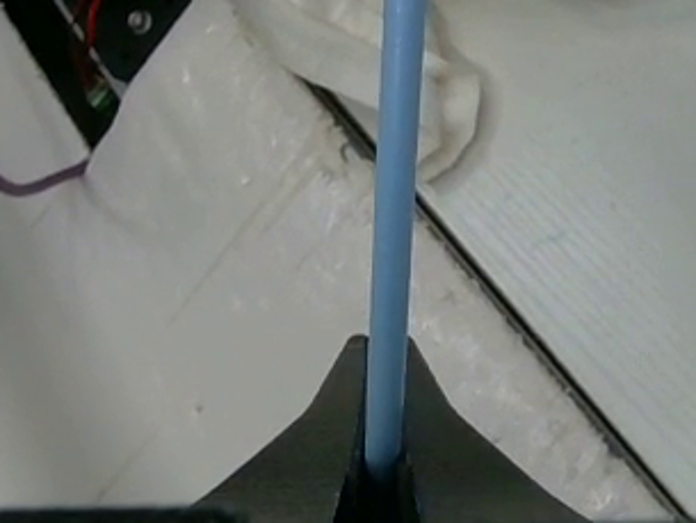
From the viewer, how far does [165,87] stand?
0.49 meters

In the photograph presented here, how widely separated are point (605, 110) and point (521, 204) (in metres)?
0.05

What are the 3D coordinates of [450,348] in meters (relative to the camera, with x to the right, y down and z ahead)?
(0.043, 0.036, 0.379)

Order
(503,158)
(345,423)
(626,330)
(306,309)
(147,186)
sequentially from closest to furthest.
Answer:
(345,423)
(626,330)
(503,158)
(306,309)
(147,186)

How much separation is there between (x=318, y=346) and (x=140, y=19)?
8.68 inches

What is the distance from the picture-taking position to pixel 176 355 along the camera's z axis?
0.47 meters

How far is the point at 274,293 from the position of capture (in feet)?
1.43

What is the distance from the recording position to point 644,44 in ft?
1.15

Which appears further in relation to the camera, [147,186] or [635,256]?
[147,186]

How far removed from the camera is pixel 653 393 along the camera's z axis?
1.094ft

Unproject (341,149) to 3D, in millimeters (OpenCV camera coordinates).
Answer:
(-3, -53, 423)

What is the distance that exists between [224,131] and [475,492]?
0.40 m

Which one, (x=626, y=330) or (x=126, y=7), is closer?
(x=626, y=330)

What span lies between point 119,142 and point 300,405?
0.20 meters

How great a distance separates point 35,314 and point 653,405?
1.178 feet

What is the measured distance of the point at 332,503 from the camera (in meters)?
0.08

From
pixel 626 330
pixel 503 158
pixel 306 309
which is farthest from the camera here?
pixel 306 309

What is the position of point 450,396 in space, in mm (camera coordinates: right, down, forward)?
(43, 56, 376)

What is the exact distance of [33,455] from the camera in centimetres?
51.8

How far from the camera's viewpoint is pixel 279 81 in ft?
1.48

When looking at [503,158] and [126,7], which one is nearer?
[503,158]

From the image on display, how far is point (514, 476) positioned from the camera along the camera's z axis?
0.09 meters
